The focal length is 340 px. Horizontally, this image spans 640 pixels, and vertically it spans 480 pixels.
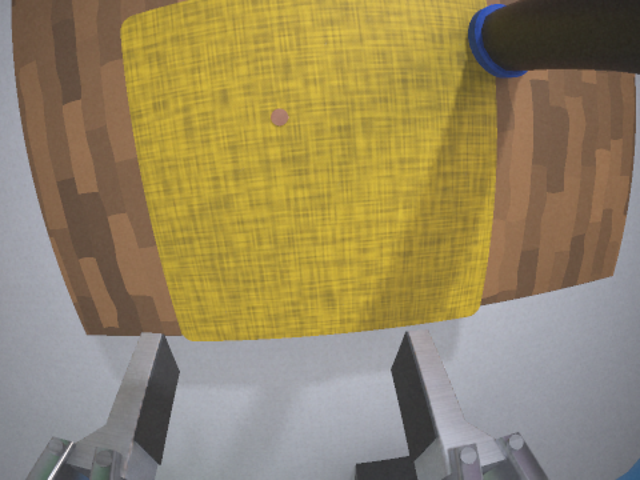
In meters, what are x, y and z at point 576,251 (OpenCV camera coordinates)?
(0.412, 0.018, 0.438)

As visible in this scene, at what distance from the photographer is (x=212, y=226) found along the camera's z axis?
386mm

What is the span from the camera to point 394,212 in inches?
15.54

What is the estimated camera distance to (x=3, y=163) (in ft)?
2.836

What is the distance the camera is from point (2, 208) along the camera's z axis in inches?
36.50

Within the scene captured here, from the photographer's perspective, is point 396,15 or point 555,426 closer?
point 396,15

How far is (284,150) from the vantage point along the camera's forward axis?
0.360m

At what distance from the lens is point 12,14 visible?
0.815 feet

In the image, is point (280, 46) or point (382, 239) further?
point (382, 239)

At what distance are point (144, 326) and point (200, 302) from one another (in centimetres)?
10.5

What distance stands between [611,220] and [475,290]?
28.9cm

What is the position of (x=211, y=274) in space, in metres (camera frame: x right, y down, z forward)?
(-0.135, 0.043, 0.408)

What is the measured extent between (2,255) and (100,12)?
1361mm

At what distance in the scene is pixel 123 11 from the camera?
0.922 feet

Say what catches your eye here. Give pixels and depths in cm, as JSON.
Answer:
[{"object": "coin", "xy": [279, 116], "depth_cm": 34.4}]

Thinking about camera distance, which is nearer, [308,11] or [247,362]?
[308,11]

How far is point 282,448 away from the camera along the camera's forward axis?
1.468 metres

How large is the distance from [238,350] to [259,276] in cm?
90.9
